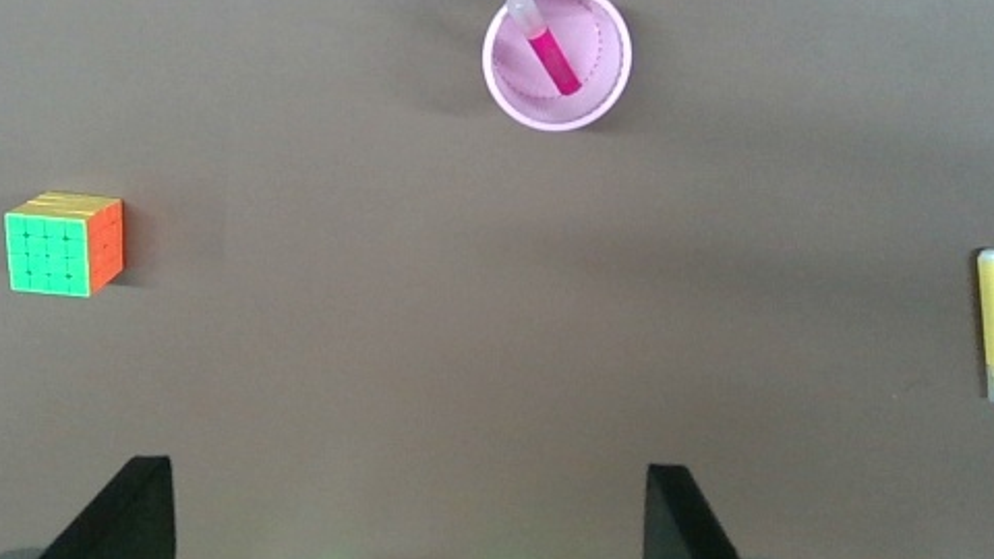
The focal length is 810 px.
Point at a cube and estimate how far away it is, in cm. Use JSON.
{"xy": [65, 239], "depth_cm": 57.0}
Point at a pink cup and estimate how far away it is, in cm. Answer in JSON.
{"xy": [589, 27], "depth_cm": 56.7}
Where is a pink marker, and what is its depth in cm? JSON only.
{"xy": [524, 13], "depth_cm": 47.1}
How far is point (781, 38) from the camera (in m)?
0.574
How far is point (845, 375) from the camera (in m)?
0.646
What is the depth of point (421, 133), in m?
0.602
